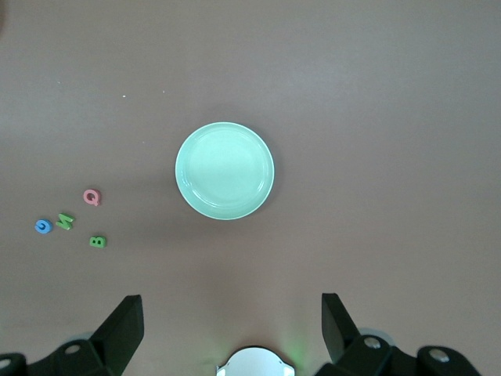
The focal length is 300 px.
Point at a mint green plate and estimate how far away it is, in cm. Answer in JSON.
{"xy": [225, 170], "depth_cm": 62.6}
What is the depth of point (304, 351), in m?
0.720
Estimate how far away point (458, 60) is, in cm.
56.7
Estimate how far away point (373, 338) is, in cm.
10.4
